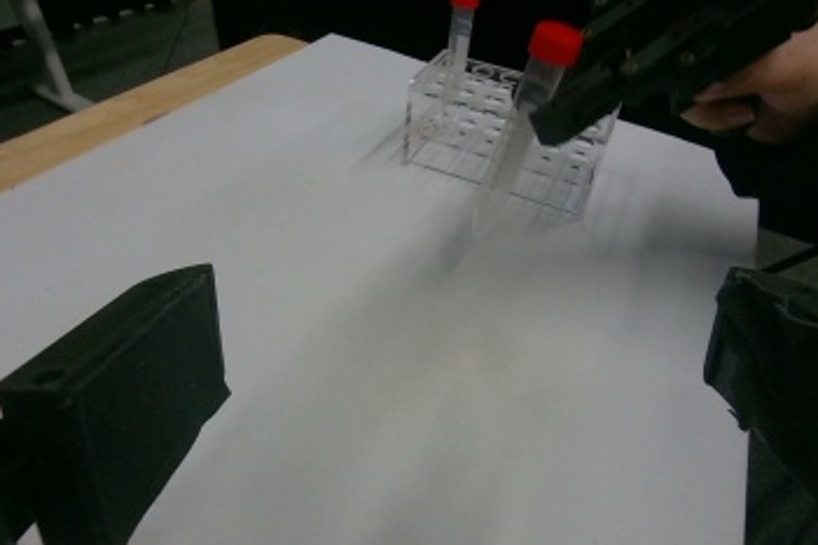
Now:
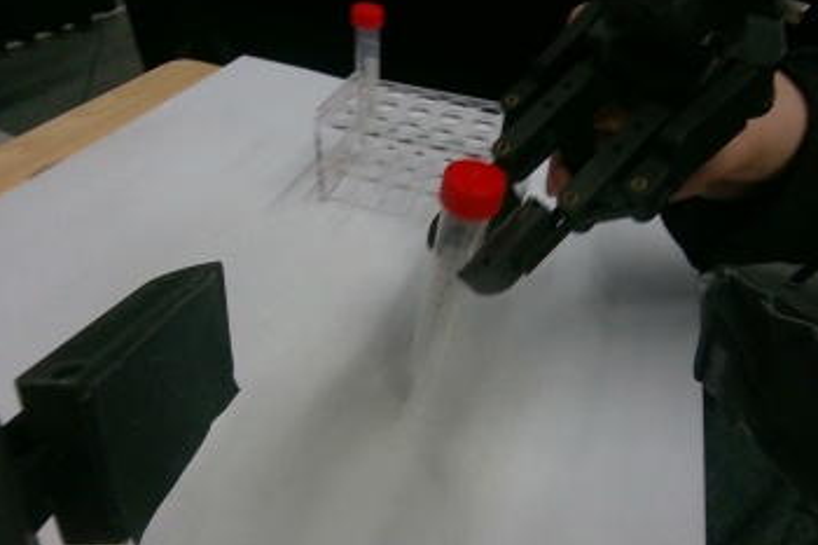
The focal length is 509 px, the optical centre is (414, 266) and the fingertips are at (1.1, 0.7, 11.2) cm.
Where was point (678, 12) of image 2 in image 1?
out of view
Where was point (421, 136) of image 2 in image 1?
[505, 109]
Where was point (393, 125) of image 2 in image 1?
[480, 97]
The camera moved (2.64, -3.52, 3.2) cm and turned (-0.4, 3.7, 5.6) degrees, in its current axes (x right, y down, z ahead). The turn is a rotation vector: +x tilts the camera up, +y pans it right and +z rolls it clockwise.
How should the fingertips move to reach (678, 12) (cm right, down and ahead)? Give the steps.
Same point in image 1: out of view, so can't triangulate
Depth ≈ 14.8 cm
Right of the camera ≈ 7.8 cm
Down from the camera ≈ -7.5 cm
Offset = (right, down, depth) − fingertips = (7.8, -7.5, 14.8) − (1.1, 0.7, 11.2) = (6.7, -8.2, 3.6) cm
Between the fingers? no
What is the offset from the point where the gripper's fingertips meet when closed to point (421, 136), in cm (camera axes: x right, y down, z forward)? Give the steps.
Same point in image 1: (505, 109)
Lens distortion: small
Corrected for the turn = (505, 109) rotated by (0.4, -3.7, -5.6) degrees = (456, 100)
Parallax in y = 100 − 136 = -36 px
Pixels from centre = 100 − 266 = -166 px
Depth = (focal length × move down − pixels from centre × move ahead) ÷ parallax = (509 × (-3.52) − (-166) × 3.2) ÷ (-36) = (-1791.68 − (-531.2)) ÷ (-36) = -1260.48 ÷ (-36) = 35.0 cm
Right of the camera = (x − centre x) × depth ÷ focal length = (421 − 414) × 35.0 ÷ 509 = 0.5 cm
Down from the camera = (y − centre y) × depth ÷ focal length = (136 − 266) × 35.0 ÷ 509 = -8.9 cm
Offset = (right, down, depth) − fingertips = (0.5, -8.9, 35.0) − (1.1, 0.7, 11.2) = (-0.6, -9.6, 23.8) cm
Between the fingers? no
